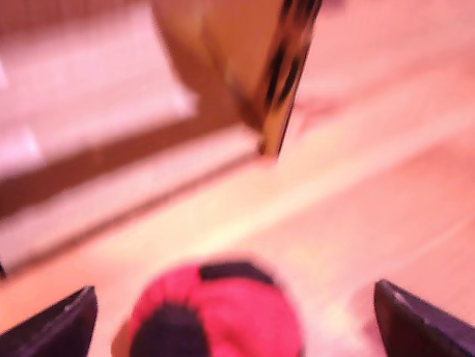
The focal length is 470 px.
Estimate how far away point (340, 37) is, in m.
0.34
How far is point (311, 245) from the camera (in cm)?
21.8
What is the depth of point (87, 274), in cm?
19.6
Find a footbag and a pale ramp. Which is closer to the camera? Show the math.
Footbag: at (211, 347), depth ≈ 14.7 cm
Pale ramp: at (58, 97), depth ≈ 21.2 cm
Compare the depths: 14.7 < 21.2
Closer to the camera: footbag
